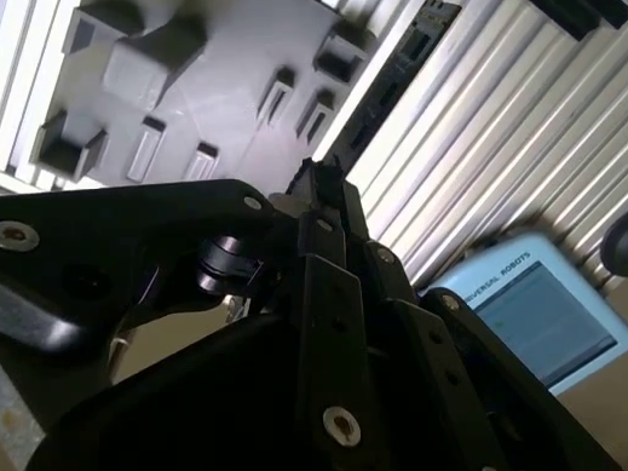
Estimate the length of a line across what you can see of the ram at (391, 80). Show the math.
Physical size: about 6.1 cm
Endpoints: (337, 163), (444, 2)
Apparent size = sqrt((444 - 337)^2 + (163 - 2)^2) = 193 px
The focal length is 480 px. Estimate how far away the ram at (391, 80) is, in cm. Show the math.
Distance from the camera = focal length * physical size / apparent size = 480 * 6.1 / 193 = 15.2 cm
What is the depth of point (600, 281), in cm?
49.6
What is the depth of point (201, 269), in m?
0.104
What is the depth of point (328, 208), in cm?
13.7
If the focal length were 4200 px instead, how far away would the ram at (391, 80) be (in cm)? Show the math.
Distance from the camera = focal length * physical size / apparent size = 4200 * 6.1 / 193 = 132.7 cm
